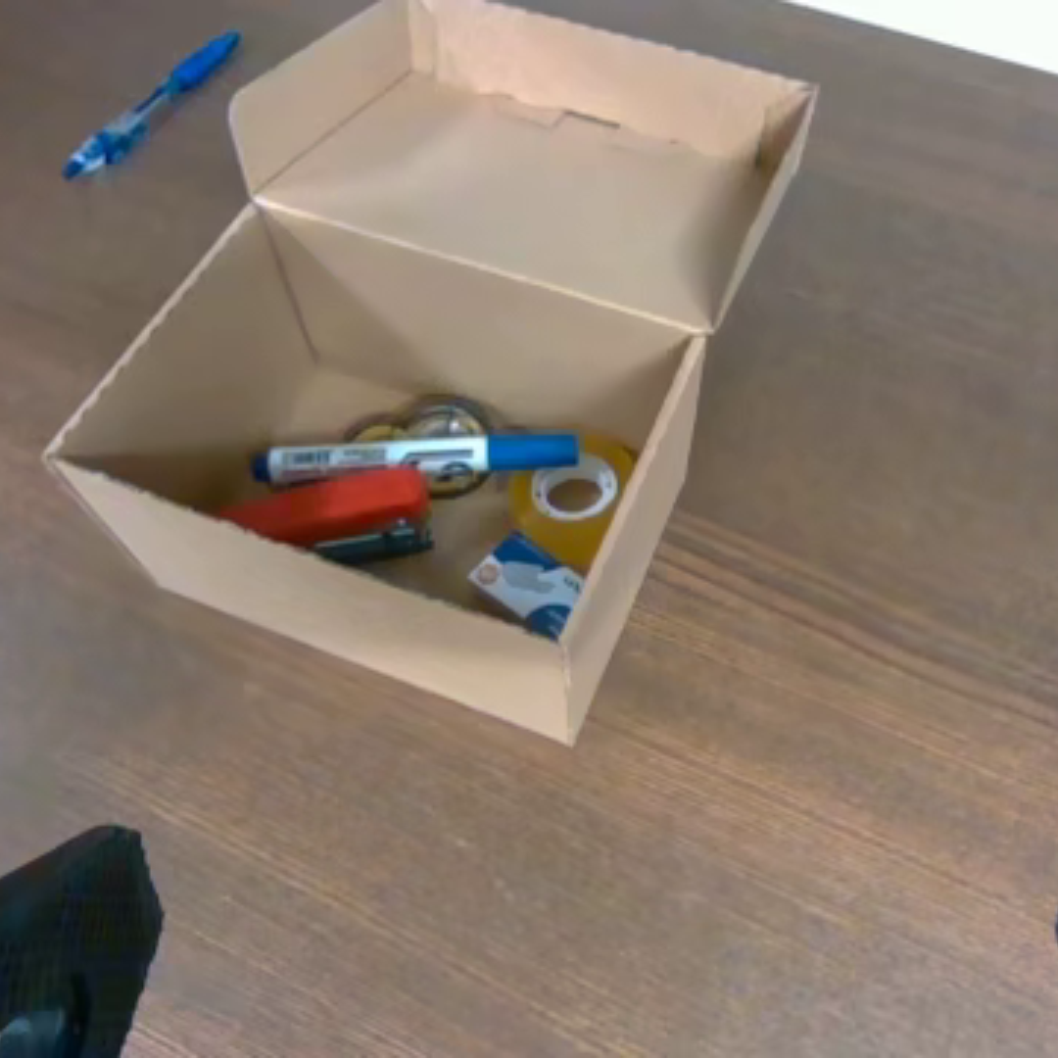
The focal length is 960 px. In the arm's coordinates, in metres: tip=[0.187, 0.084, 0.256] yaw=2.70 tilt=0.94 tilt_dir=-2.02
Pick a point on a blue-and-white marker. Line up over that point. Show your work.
Blue-and-white marker: pixel (415, 456)
Going straight down, the gripper lands at: (599, 1009)
Error right in the image ≈ -0.081 m
Error up in the image ≈ 0.206 m
Image right, in the arm's axes = (cos(yaw), sin(yaw)) = (cos(2.70), sin(2.70)) = (-0.904, 0.427)
Image up, in the arm's axes = (-sin(yaw), cos(yaw)) = (-0.427, -0.904)
Move = error right × image right + error up × image up = -0.081 × (-0.904, 0.427) + 0.206 × (-0.427, -0.904) = (-0.015, -0.221) m
Goal = tip + move = (0.187, 0.084) + (-0.015, -0.221) = (0.172, -0.137) m
Length of the move = √((-0.015)² + (-0.221)²) = 0.222 m
Lined up already (within 0.02 m)? 0.222 ≥ 0.02, so no
